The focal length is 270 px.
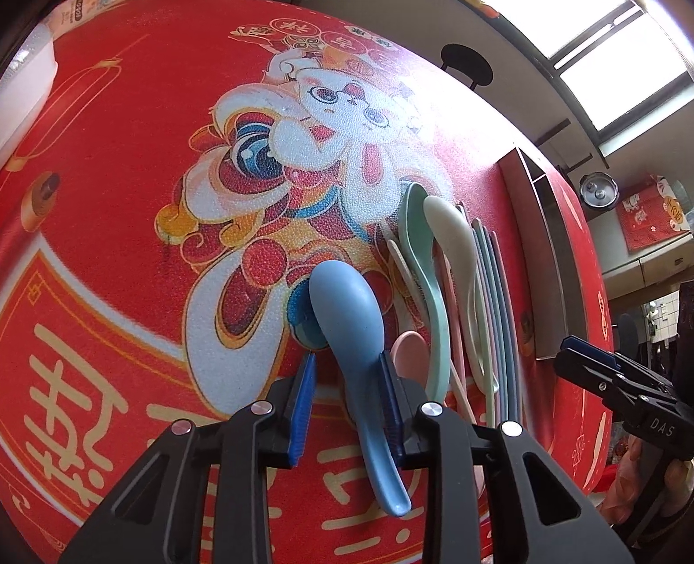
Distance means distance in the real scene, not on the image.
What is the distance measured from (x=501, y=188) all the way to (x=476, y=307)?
7.75 inches

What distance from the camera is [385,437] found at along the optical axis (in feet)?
0.389

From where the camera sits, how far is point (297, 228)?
0.492 ft

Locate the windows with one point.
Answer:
(611, 71)

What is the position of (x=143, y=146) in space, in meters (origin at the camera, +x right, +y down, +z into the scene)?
(-0.131, -0.089, 0.121)

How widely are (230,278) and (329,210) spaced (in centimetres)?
7.4

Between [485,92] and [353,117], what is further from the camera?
[485,92]

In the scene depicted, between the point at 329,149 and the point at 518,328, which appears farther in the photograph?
the point at 518,328

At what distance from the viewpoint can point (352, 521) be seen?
10.7cm

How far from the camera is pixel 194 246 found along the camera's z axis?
0.400 feet

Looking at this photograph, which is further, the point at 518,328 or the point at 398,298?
the point at 518,328

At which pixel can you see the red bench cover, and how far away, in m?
[128, 216], 0.109 m

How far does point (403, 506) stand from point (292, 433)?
0.289 ft

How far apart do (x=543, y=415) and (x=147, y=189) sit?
380 mm

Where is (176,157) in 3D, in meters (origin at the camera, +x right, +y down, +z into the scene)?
(-0.104, -0.077, 0.130)

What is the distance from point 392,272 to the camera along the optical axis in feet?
0.552

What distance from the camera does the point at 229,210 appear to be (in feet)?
0.446

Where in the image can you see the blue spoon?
(348,312)

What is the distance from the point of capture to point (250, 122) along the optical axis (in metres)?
0.160

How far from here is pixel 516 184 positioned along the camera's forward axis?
0.276 m
